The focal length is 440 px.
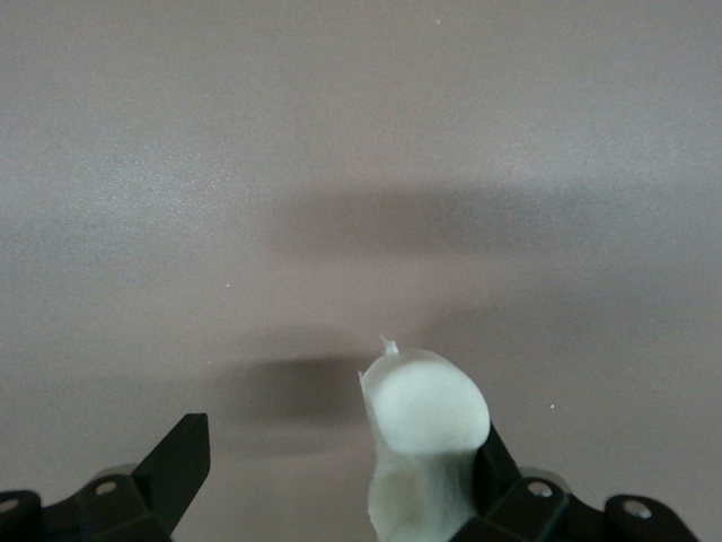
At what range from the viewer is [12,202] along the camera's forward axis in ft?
0.595

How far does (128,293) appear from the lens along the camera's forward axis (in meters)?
0.192

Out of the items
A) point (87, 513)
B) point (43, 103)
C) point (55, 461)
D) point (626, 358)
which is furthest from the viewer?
point (626, 358)

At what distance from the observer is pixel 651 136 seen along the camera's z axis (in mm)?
205

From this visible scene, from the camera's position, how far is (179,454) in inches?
5.08

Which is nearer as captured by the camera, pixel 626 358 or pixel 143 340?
pixel 143 340

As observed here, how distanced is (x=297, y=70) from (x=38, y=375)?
176 mm

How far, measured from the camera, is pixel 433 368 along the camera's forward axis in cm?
13.5

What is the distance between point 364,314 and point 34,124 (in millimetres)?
159

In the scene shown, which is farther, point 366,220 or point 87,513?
point 366,220

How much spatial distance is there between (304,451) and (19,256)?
15.2 cm

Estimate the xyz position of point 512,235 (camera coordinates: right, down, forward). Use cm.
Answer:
(7.0, -1.9, 20.6)

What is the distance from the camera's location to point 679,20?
0.649 feet

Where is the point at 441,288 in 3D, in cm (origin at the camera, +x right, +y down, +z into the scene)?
(3.6, 0.6, 20.6)

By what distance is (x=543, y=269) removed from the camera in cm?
21.0

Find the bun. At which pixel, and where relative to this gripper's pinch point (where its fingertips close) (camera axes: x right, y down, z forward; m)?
(429, 412), offset (0.030, -0.021, -0.033)

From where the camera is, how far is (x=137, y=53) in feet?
0.582

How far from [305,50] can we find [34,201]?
13.1 centimetres
